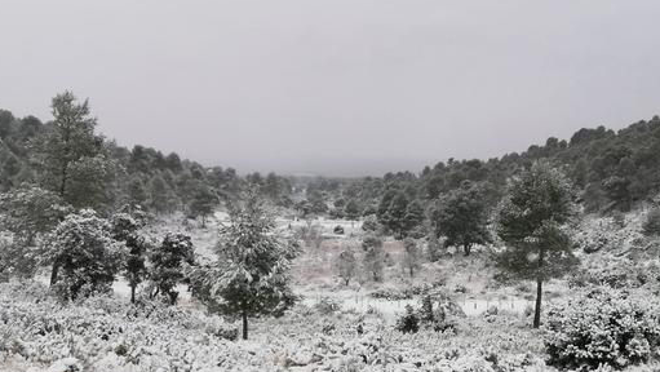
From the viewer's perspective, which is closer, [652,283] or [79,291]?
[79,291]

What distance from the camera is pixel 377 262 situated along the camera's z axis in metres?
42.2

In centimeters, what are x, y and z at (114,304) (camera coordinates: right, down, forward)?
(-773, 425, 1756)

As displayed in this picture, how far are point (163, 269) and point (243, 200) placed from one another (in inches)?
269

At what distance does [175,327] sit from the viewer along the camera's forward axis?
1528 centimetres

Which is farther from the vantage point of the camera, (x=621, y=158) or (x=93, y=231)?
(x=621, y=158)

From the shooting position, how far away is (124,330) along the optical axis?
474 inches

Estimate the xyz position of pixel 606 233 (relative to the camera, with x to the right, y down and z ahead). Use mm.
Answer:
(24965, 4379, 46458)

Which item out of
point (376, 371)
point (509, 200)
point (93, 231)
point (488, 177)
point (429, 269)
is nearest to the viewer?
point (376, 371)

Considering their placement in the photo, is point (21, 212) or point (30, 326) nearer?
point (30, 326)

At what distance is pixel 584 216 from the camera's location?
5266cm

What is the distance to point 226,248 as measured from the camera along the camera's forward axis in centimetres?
1875

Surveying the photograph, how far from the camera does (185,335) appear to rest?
13644 millimetres

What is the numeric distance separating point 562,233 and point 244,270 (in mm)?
13783

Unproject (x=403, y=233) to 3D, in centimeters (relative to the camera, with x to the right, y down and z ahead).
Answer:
(883, 583, 6111)

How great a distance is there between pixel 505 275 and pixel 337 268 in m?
21.4

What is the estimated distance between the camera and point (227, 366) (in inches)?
358

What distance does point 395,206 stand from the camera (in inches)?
2500

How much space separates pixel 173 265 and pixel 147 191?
129ft

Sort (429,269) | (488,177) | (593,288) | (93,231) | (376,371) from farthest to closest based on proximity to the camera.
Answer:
(488,177)
(429,269)
(593,288)
(93,231)
(376,371)

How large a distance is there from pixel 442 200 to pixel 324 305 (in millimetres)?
26003

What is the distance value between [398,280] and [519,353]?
2709cm

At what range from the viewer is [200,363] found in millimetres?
8718
